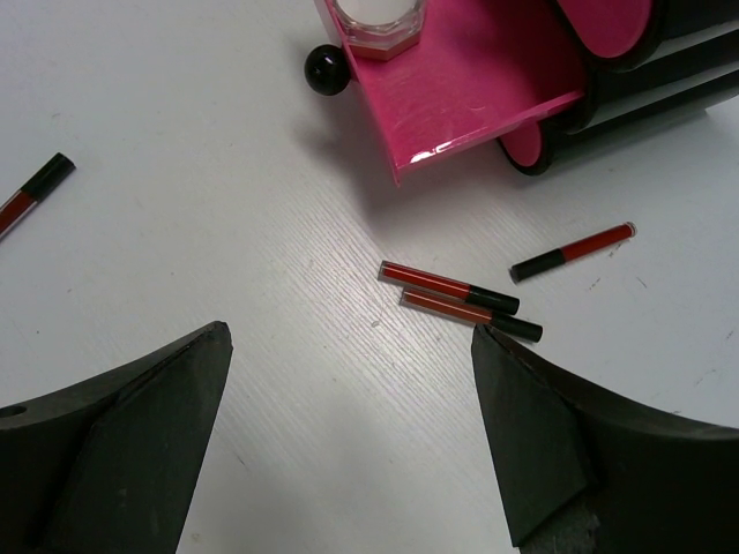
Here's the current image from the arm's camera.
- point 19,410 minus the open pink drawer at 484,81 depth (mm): -220
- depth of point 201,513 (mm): 290
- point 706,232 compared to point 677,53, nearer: point 677,53
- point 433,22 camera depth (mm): 309
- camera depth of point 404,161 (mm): 256
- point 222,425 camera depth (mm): 304
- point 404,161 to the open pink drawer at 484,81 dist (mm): 95
